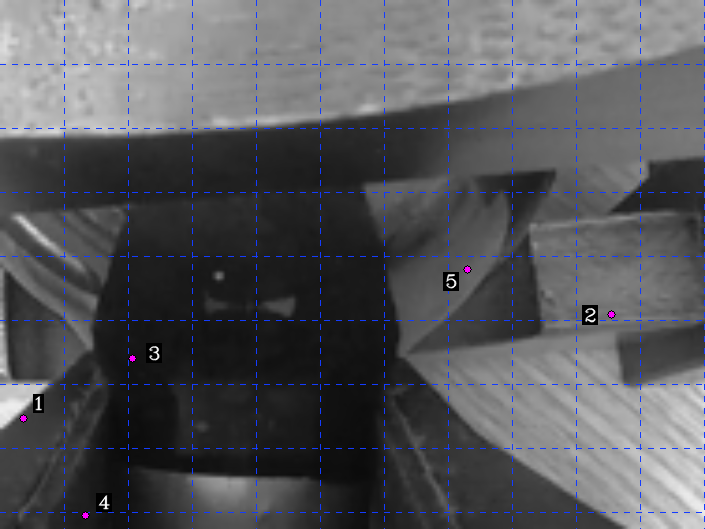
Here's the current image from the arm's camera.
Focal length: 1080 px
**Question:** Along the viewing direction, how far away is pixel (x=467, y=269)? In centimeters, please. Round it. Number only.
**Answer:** 12

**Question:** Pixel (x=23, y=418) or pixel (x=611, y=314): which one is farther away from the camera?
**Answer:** pixel (x=611, y=314)

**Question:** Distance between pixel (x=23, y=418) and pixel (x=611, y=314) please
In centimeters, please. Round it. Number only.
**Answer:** 8

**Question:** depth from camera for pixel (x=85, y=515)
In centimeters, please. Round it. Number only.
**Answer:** 11

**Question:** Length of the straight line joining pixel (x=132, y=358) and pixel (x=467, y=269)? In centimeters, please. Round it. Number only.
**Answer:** 4

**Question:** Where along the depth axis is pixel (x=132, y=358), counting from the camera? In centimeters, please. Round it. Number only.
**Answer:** 11

